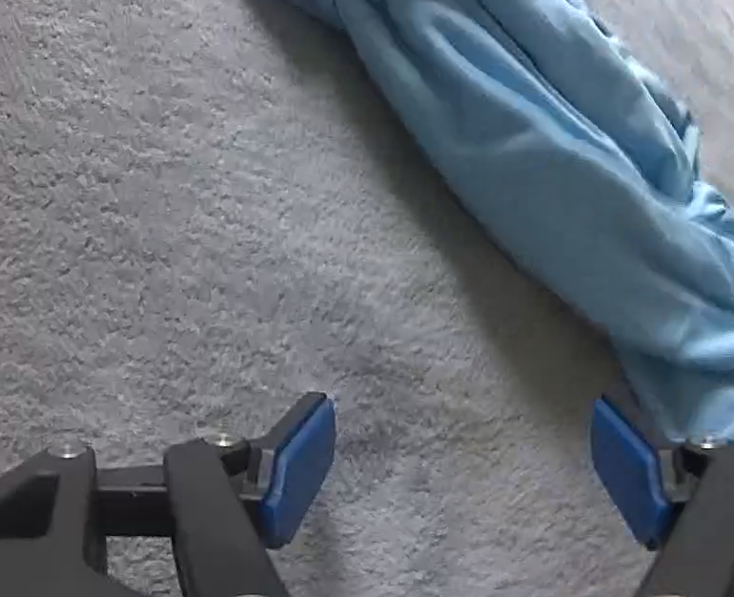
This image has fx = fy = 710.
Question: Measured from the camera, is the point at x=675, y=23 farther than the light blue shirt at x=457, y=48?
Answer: yep

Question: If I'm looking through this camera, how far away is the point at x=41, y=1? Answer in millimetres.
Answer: 159 mm

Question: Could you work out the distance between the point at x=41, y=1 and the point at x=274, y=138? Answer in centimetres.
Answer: 7.4 cm

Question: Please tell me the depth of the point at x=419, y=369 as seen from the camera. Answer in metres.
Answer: 0.188 m

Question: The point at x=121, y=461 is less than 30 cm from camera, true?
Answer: yep

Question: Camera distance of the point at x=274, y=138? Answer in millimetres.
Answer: 189 mm

